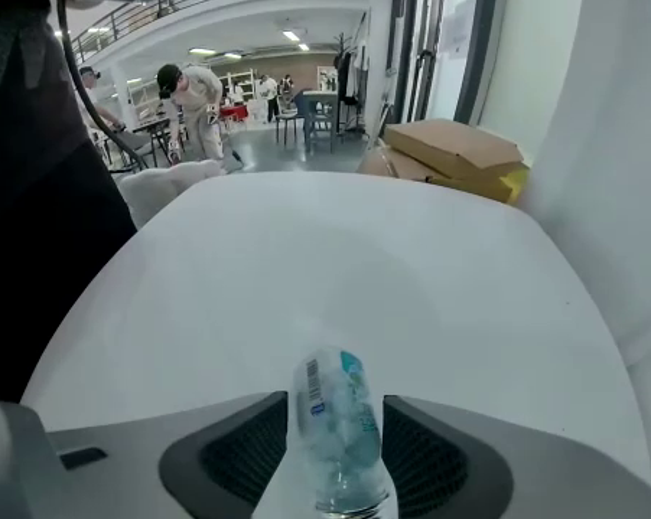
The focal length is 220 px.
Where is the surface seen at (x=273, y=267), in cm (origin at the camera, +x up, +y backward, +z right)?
(-0.7, -19.1, -4.6)

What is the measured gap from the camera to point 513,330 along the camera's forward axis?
0.139 metres

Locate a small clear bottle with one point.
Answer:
[344,436]

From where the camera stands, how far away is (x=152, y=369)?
0.374 feet

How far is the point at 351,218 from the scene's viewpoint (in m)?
0.255

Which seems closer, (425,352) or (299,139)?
(425,352)

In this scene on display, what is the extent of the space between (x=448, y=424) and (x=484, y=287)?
16.6 centimetres

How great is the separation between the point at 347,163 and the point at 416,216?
2.723m

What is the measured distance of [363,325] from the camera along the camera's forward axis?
14.5 centimetres

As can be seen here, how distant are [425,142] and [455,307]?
39.2 cm

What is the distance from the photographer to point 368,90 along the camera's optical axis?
2997 millimetres

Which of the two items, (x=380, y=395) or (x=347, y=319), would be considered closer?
(x=380, y=395)

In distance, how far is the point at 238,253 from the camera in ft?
0.678

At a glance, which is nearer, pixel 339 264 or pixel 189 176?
pixel 339 264

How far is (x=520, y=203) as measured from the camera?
364mm

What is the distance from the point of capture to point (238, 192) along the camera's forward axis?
0.315 metres

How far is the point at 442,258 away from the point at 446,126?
18.39 inches

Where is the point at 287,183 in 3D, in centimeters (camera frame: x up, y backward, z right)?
(11.8, -33.4, -5.8)
